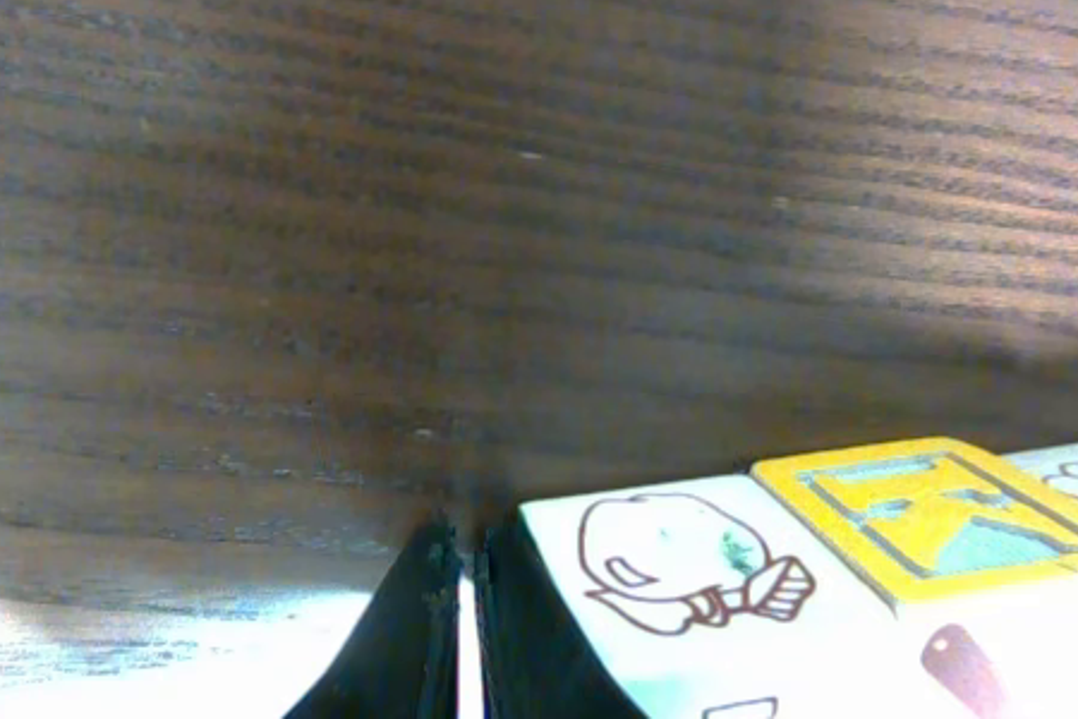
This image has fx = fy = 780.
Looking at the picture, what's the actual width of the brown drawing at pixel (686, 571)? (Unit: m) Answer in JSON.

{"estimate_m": 0.024}

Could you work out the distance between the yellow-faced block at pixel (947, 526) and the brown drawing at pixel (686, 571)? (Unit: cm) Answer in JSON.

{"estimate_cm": 3.2}

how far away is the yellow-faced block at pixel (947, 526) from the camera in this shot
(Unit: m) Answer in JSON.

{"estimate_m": 0.089}

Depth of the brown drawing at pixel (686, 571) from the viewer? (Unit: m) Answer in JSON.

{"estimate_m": 0.086}

